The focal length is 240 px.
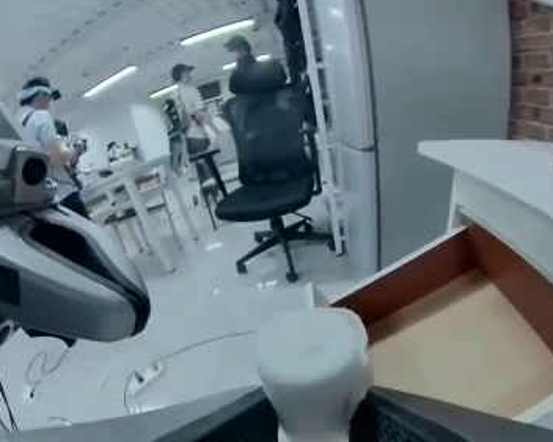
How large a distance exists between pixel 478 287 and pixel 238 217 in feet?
3.433

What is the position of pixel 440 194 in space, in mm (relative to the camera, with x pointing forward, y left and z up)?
(690, -541, 109)

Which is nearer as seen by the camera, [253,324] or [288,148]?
[253,324]

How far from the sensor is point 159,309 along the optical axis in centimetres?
134.9

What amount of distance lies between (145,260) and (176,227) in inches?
23.47

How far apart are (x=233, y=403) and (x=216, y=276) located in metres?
1.539

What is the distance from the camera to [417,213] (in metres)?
0.723

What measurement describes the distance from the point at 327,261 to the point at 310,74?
984 mm

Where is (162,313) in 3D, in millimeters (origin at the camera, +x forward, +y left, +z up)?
(1300, 683, -515)

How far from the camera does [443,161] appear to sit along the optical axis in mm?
247

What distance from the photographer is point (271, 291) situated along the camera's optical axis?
125.5cm

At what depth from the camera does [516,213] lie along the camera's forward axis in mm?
183

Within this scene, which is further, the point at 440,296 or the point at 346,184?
the point at 346,184

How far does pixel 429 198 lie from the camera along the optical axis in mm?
700

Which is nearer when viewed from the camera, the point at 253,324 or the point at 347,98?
the point at 347,98

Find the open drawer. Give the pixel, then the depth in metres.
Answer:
(475,335), 0.252 metres

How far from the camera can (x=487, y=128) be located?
58.5 cm

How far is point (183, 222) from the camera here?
266.0cm
